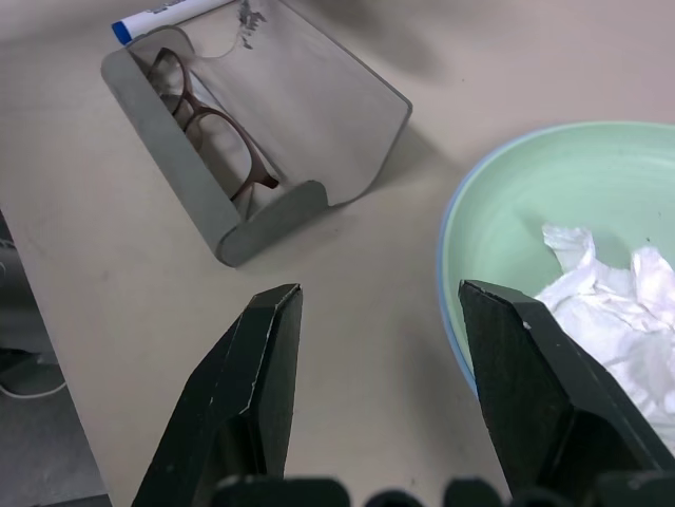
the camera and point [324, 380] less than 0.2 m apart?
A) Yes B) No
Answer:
A) Yes
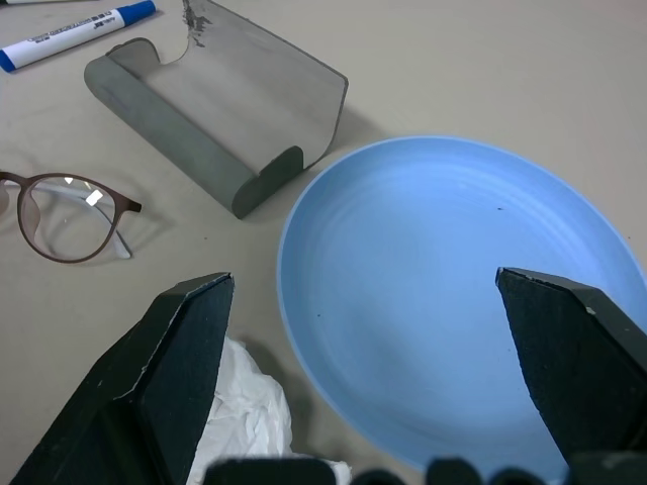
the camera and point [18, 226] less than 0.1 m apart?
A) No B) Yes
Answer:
A) No
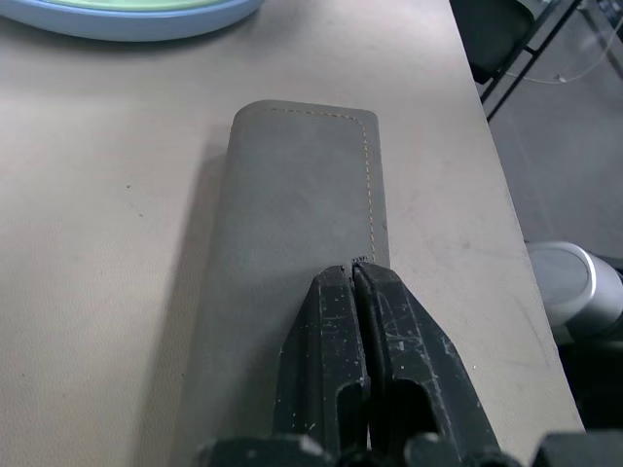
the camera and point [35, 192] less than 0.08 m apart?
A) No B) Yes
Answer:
A) No
